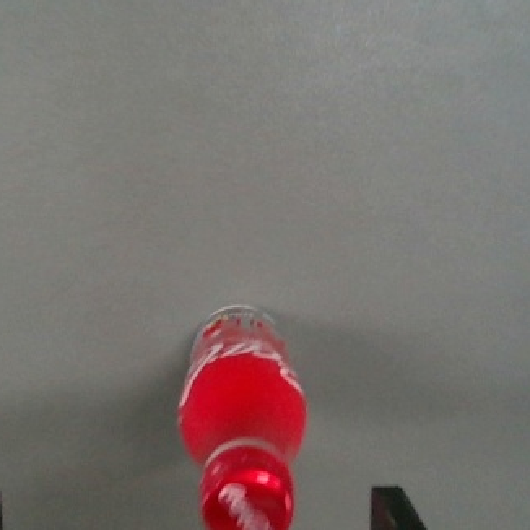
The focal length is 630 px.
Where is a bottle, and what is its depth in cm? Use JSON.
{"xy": [241, 405], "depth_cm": 23.4}
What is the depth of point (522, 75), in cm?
33.2
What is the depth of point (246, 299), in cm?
34.9
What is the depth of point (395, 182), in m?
0.340
